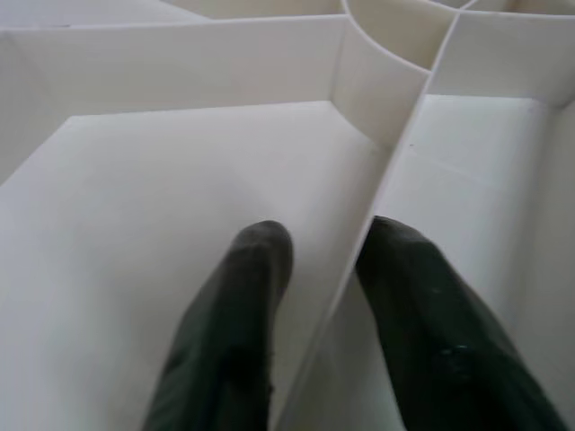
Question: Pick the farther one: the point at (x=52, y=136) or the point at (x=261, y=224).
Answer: the point at (x=52, y=136)

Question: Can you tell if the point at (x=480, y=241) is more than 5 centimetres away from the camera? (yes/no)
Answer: yes

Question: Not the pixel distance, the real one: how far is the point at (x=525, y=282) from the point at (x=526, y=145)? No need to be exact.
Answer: ~6 centimetres

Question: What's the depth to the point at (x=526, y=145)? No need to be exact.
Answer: ~14 centimetres

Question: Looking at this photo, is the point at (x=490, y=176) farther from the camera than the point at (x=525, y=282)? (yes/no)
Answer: yes

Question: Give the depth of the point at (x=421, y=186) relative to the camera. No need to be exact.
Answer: ~12 centimetres

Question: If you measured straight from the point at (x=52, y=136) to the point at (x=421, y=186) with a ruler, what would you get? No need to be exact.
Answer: ~15 centimetres

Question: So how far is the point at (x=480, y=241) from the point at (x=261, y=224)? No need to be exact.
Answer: ~7 centimetres

